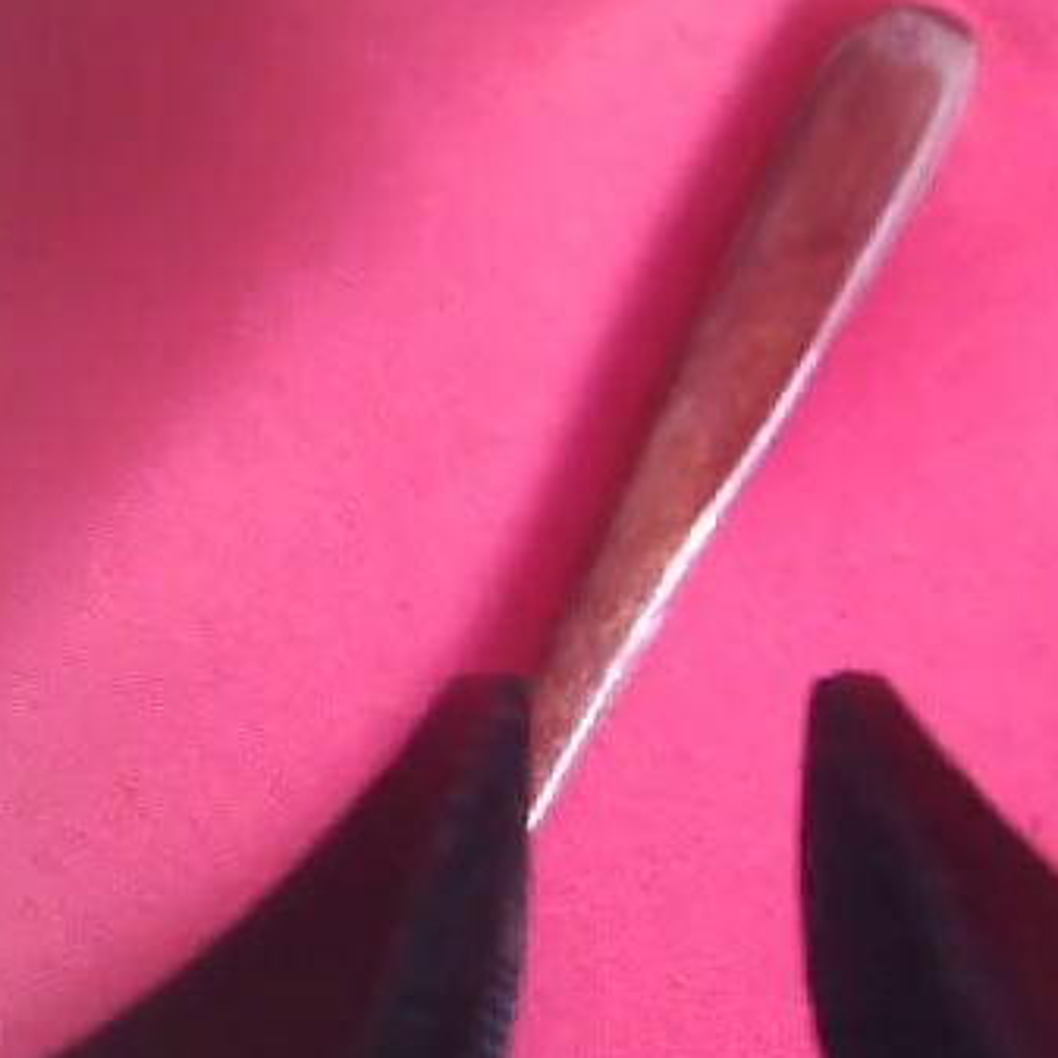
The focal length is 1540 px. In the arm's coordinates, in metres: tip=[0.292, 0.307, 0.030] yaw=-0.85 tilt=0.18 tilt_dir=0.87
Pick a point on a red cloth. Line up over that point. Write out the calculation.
Red cloth: at (237, 86)
Going straight down, the gripper lands at: (679, 612)
Error right in the picture ≈ -0.045 m
Error up in the picture ≈ 0.053 m
Picture right, in the arm's axes = (cos(yaw), sin(yaw)) = (cos(-0.85), sin(-0.85)) = (0.660, -0.751)
Picture up, in the arm's axes = (-sin(yaw), cos(yaw)) = (0.751, 0.660)
Move = error right * picture right + error up * picture up = -0.045 * (0.660, -0.751) + 0.053 * (0.751, 0.660) = (0.010, 0.069) m
Target = tip + move = (0.292, 0.307) + (0.010, 0.069) = (0.302, 0.376) m
Distance to move = sqrt(0.010^2 + 0.069^2) = 0.070 m
Already lined up (within 0.02 m)? 0.070 >= 0.02, so no
